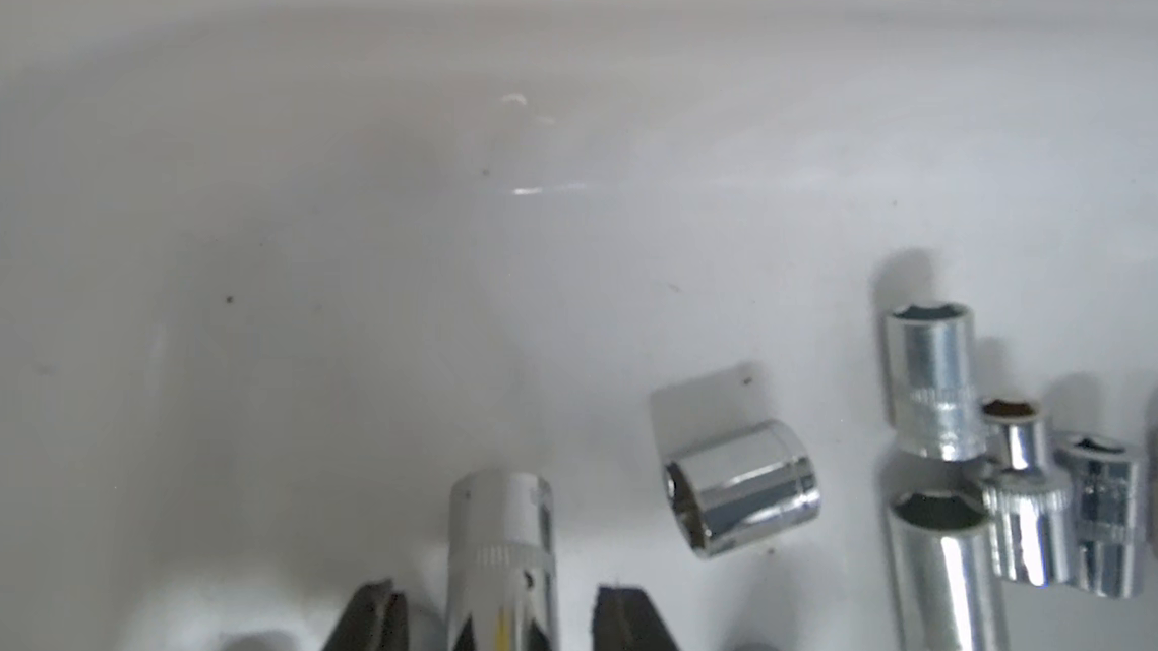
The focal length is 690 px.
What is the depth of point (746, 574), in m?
0.128
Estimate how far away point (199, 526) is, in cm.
11.0
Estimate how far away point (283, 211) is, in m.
0.108
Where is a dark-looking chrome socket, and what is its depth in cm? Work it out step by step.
Pixel: (741, 487)
Edges: (673, 512), (810, 463)
Apparent span = √((810 − 673)² + (512 − 463)²) = 145 px
True span ≈ 2.5 cm
Depth = focal length × true span ÷ apparent span = 690 × 2.5 ÷ 145 = 11.9 cm
